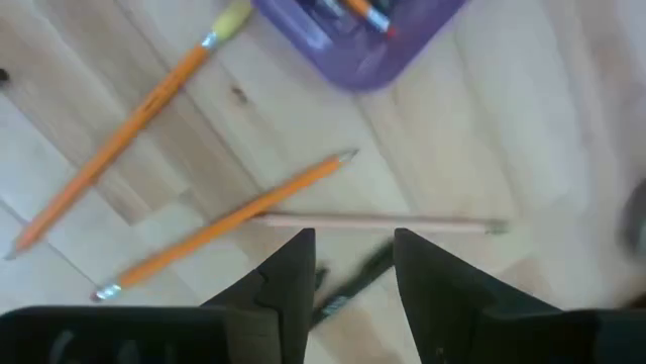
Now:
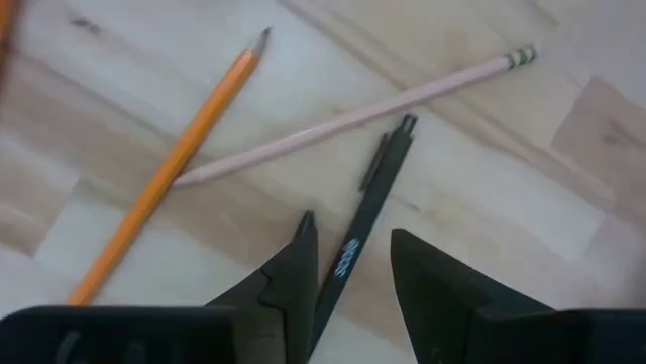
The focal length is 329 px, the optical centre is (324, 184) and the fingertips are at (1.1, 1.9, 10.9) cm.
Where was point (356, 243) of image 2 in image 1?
[344, 298]
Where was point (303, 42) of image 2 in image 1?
[374, 166]
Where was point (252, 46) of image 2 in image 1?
[343, 158]
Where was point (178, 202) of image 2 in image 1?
[247, 230]
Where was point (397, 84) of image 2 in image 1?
[418, 214]
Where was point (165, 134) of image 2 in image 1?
[258, 186]
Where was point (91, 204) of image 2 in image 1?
[187, 208]
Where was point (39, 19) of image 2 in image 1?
[211, 78]
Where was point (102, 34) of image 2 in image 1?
[248, 104]
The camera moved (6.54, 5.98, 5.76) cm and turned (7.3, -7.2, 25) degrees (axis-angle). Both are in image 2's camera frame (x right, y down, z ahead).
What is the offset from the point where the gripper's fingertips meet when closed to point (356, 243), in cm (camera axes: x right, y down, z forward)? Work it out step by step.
In image 1: (344, 298)
Lens distortion: small
With the camera's turn undone = (344, 298) rotated by (-7.3, 7.2, -25) degrees = (447, 319)
Shift in x = 447 - 356 = 91 px
Pixels from centre = 447 - 324 = 123 px
Depth = (focal length * move right - pixels from centre * move ahead) / shift = (329 * 6.54 - 123 * 5.76) / 91 = (2151.66 - 708.48) / 91 = 1443.18 / 91 = 15.9 cm
Right of the camera = (x - centre x) * depth / focal length = (356 - 324) * 15.9 / 329 = 1.5 cm
Down from the camera = (y - centre y) * depth / focal length = (243 - 184) * 15.9 / 329 = 2.9 cm
Offset = (right, down, depth) - fingertips = (1.5, 2.9, 15.9) - (1.1, 1.9, 10.9) = (0.4, 1.0, 5.0) cm
Is that point where the fingertips would close? no
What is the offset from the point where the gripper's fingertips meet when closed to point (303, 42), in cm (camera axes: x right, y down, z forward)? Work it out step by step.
In image 1: (374, 166)
Lens distortion: small
With the camera's turn undone = (374, 166) rotated by (-7.3, 7.2, -25) degrees = (412, 178)
Shift in y = 178 - 42 = 136 px
Pixels from centre = 178 - 184 = -6 px
Depth = (focal length * move down - pixels from centre * move ahead) / shift = (329 * 5.98 - (-6) * 5.76) / 136 = (1967.42 - (-34.56)) / 136 = 2001.98 / 136 = 14.7 cm
Right of the camera = (x - centre x) * depth / focal length = (303 - 324) * 14.7 / 329 = -0.9 cm
Down from the camera = (y - centre y) * depth / focal length = (42 - 184) * 14.7 / 329 = -6.3 cm
Offset = (right, down, depth) - fingertips = (-0.9, -6.3, 14.7) - (1.1, 1.9, 10.9) = (-2.0, -8.2, 3.8) cm
Is that point where the fingertips would close? no
